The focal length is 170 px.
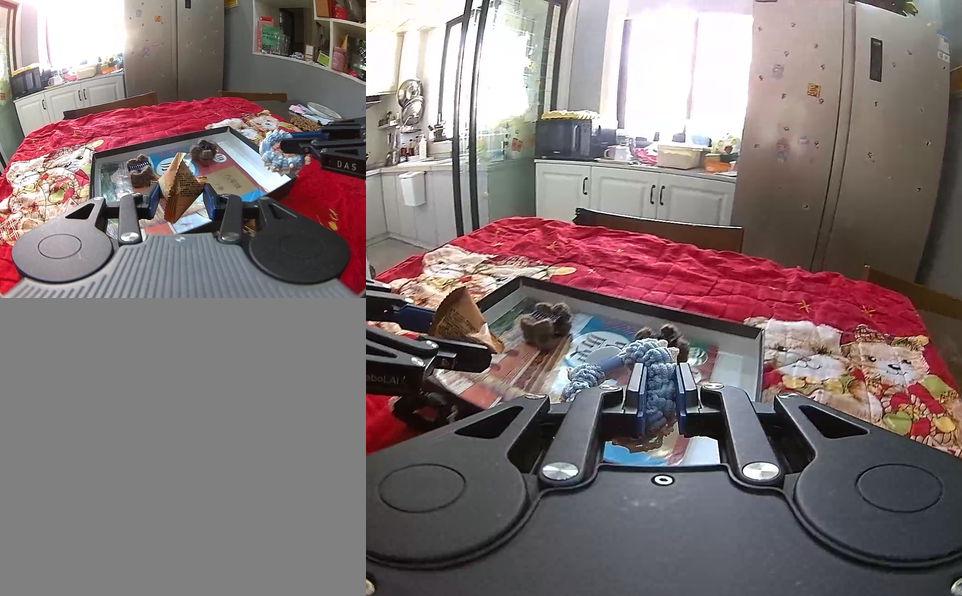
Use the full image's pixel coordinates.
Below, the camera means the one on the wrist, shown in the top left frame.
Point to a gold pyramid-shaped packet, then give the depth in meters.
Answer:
[181,185], 0.137 meters

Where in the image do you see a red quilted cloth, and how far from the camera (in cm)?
(136, 123), 50.8 cm

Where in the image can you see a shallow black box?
(160, 143)

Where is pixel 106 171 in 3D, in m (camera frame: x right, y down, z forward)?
(-0.148, 0.045, 0.311)

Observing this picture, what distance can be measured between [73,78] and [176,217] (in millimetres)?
1934

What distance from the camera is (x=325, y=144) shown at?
130 mm

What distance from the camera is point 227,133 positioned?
41.7 centimetres

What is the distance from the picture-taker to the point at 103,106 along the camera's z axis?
74.0 centimetres

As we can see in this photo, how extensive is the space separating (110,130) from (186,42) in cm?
120.3

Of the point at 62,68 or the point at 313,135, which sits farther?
the point at 62,68

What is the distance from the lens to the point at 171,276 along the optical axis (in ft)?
0.136

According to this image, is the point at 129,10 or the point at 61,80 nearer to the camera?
the point at 129,10

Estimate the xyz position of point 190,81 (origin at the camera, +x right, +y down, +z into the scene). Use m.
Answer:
(0.067, -0.601, 1.478)

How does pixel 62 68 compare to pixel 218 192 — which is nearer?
pixel 218 192

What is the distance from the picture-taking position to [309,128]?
527mm

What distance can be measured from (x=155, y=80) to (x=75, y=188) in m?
1.276

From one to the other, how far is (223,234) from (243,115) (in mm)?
564

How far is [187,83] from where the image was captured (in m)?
1.478

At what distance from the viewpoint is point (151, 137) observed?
443mm

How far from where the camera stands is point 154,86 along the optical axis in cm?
138.7

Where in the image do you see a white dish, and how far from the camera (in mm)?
[322, 110], 660 mm
